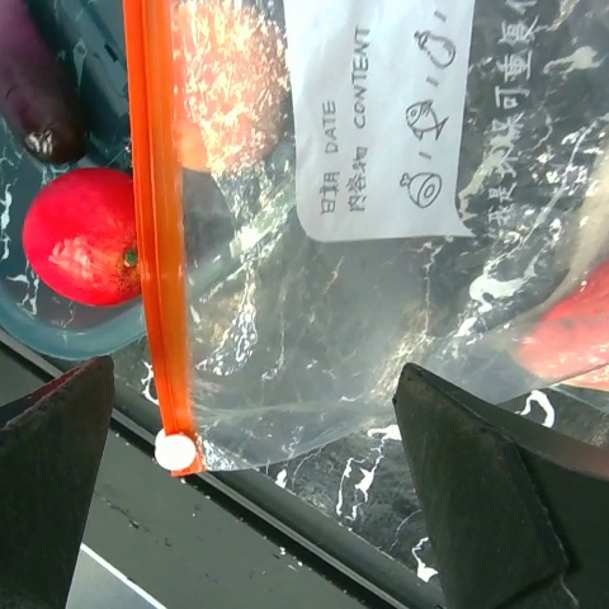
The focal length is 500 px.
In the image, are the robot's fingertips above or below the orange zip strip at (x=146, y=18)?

Below

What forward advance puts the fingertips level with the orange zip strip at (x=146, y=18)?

Around 1.7 in

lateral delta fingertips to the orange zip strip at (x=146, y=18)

Left by 0.9 in

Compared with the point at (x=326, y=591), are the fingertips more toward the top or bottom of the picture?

Top

